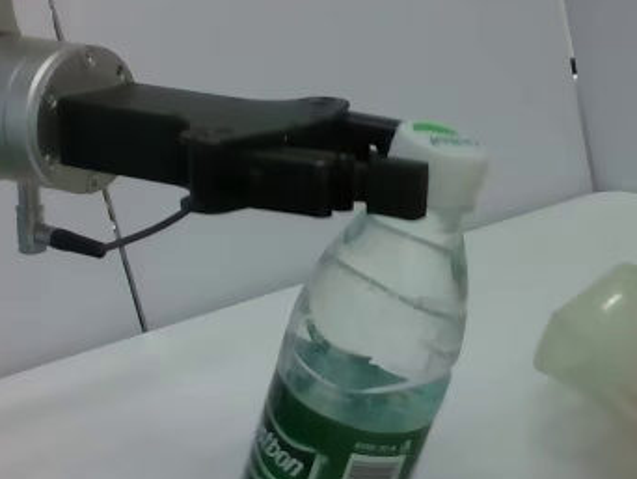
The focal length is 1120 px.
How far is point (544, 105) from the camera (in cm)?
96.2
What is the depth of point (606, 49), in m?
0.917
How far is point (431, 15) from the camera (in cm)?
90.5
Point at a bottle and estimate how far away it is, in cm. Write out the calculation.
Position in the image: (375, 328)
Endpoints: (281, 344), (443, 397)
Apparent size = √((443 - 281)² + (397 - 344)²) = 170 px
Actual size ≈ 5.8 cm
Depth = focal length × actual size / apparent size = 1120 × 5.8 / 170 = 38.2 cm
